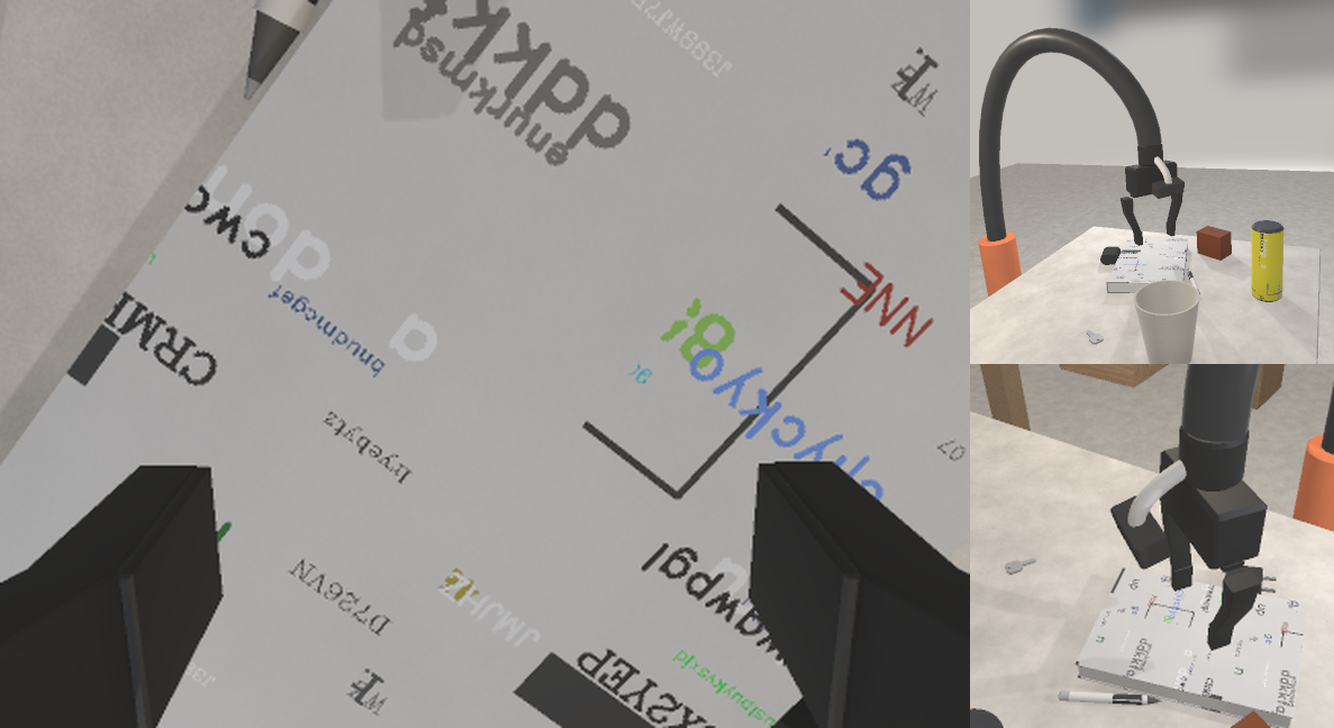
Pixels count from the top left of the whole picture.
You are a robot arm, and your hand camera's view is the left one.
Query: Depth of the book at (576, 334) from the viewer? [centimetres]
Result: 15.5
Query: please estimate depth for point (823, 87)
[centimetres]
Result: 14.5
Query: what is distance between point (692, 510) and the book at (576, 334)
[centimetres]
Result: 3.9
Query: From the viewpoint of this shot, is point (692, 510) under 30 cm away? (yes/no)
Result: Yes
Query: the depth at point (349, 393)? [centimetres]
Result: 15.7
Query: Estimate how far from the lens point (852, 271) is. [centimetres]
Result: 15.3
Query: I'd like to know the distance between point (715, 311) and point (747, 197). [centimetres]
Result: 1.9
